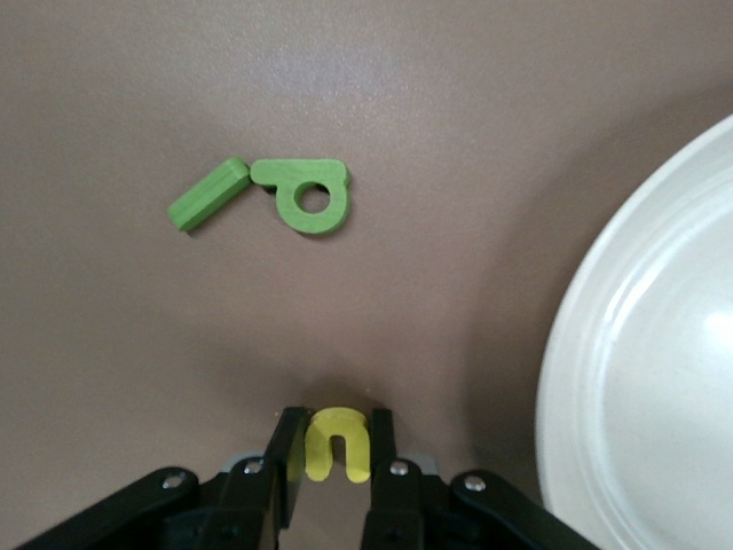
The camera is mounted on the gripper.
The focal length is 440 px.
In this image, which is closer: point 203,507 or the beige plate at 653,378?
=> point 203,507
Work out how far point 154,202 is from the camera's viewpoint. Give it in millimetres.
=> 158 millimetres
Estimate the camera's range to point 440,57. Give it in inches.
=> 6 inches
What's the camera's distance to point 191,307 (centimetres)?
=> 16 centimetres
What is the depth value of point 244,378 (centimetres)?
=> 16 centimetres
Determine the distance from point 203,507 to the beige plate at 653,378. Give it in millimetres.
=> 140 millimetres
